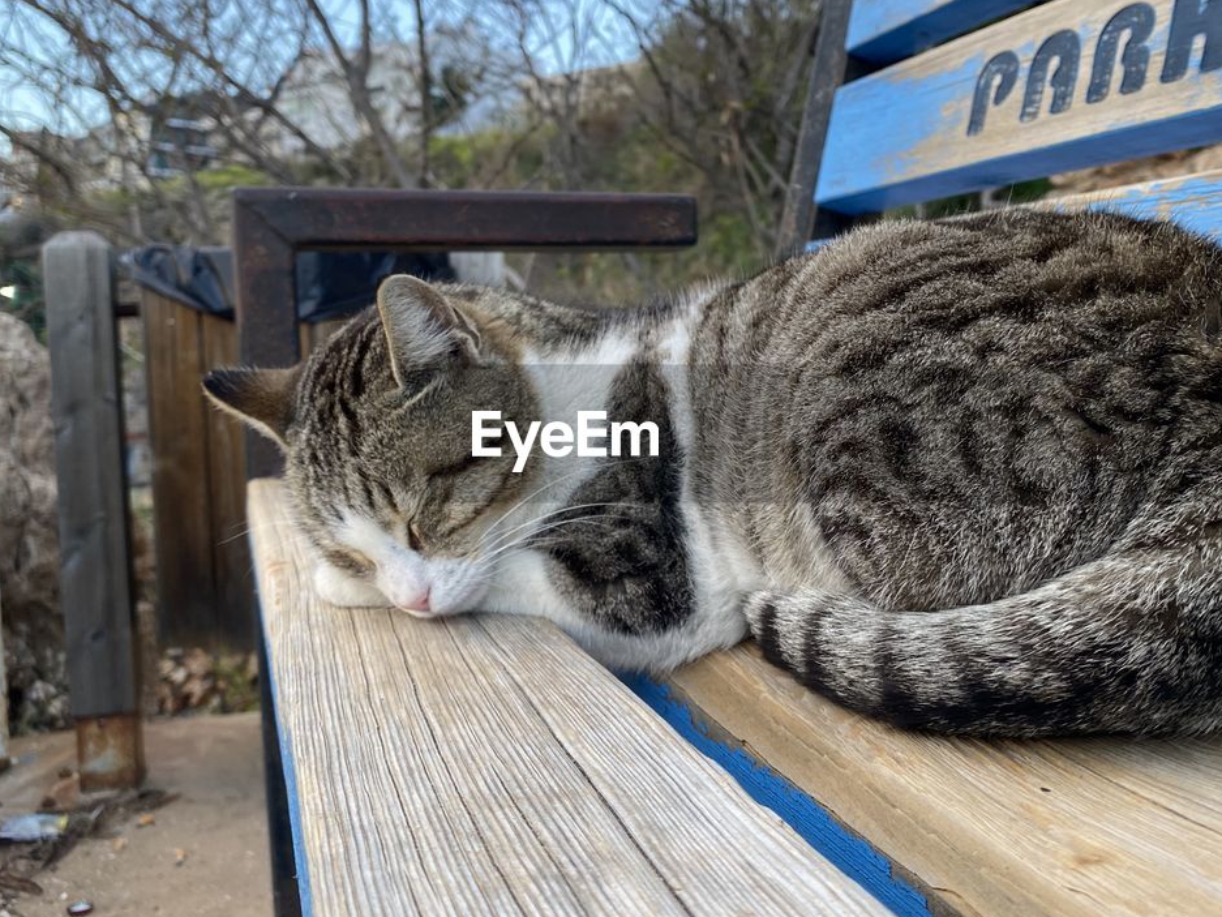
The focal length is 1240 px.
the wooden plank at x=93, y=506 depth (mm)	1815
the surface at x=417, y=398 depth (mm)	1057
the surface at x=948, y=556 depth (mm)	833
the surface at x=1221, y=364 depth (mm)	798
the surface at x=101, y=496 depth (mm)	1819
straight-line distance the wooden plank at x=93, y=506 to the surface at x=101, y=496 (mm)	19
